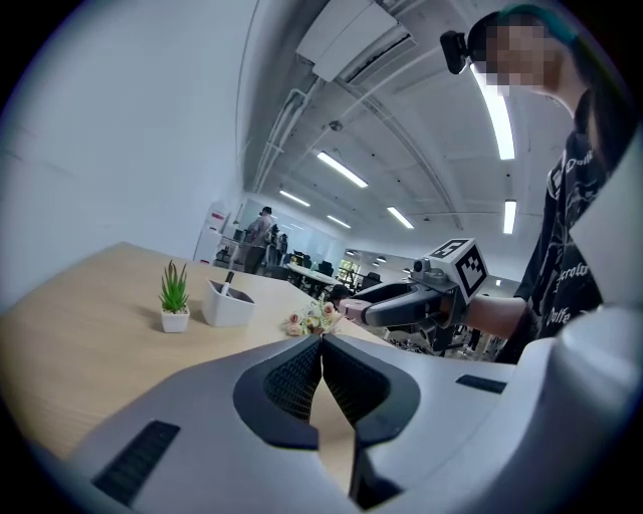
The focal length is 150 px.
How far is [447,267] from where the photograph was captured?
0.527 feet

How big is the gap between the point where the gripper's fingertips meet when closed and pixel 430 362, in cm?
7.3

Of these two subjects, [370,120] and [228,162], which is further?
[370,120]

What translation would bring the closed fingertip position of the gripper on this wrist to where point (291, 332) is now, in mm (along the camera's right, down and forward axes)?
(-87, 153, 287)

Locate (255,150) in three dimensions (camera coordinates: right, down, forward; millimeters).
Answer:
(-1710, -2906, 3352)

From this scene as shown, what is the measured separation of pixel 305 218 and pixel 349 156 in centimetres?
255.1

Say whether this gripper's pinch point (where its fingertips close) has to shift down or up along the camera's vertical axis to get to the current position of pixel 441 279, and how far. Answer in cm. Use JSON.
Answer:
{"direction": "up", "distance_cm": 2.6}

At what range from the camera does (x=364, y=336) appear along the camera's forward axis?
55.8 cm

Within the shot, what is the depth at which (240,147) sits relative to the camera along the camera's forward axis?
2112 mm

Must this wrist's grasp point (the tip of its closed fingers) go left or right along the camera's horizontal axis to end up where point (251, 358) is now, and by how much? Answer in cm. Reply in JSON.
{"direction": "left", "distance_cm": 4.1}

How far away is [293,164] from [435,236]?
5.334 m

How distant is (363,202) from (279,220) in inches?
123.16

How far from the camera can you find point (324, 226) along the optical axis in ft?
17.825

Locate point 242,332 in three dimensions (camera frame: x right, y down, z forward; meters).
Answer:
(-0.187, 0.179, 0.323)

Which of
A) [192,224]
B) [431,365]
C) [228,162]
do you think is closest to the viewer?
[431,365]

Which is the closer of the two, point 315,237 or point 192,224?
point 192,224

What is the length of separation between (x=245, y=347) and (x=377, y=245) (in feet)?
19.715

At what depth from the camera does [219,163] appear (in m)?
1.548

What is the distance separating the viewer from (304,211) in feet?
17.309

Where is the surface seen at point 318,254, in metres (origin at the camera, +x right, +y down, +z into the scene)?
(-0.040, -0.161, 5.355)

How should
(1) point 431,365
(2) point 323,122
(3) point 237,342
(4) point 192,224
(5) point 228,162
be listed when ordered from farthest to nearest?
(2) point 323,122 → (5) point 228,162 → (4) point 192,224 → (3) point 237,342 → (1) point 431,365

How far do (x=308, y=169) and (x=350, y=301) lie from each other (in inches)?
205.50

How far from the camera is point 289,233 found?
201.50 inches

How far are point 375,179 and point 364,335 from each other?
4.459 metres

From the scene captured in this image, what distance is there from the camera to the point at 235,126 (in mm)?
1373

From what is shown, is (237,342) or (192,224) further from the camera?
(192,224)

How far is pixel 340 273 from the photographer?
18.368ft
